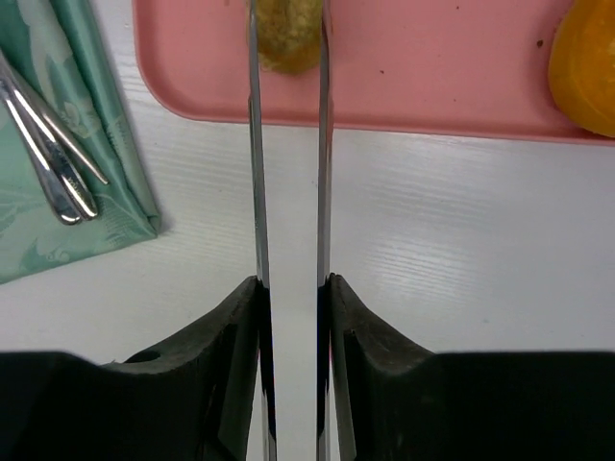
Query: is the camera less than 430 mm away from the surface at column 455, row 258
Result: yes
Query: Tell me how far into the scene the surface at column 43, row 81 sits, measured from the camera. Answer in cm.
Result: Looks like 20.7 cm.
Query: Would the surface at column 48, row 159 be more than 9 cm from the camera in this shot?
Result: yes
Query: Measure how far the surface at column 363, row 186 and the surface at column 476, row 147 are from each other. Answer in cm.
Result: I'd say 6.6 cm.
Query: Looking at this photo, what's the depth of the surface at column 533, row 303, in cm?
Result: About 23.8 cm from the camera.
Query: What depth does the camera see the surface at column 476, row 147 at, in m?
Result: Roughly 0.213 m.
